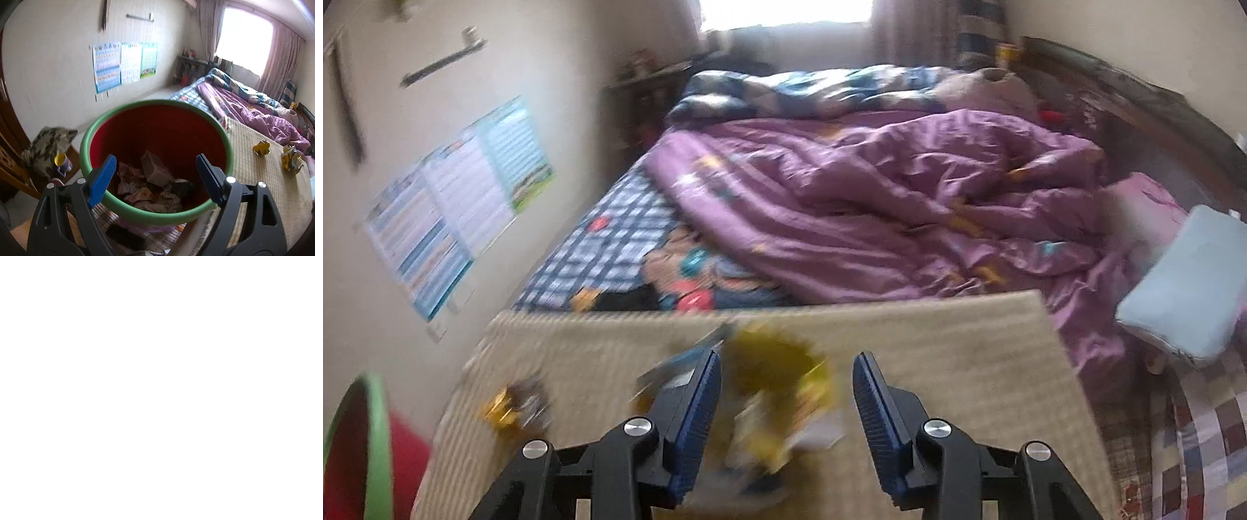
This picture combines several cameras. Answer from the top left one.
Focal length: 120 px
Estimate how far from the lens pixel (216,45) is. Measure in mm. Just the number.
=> 2056
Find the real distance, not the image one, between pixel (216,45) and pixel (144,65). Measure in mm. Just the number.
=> 1736
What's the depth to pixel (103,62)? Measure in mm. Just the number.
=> 1166
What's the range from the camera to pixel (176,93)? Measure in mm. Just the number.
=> 1236
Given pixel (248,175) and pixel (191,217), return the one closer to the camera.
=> pixel (191,217)
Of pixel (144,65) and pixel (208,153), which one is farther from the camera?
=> pixel (144,65)
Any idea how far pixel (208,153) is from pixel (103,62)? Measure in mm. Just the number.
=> 1408
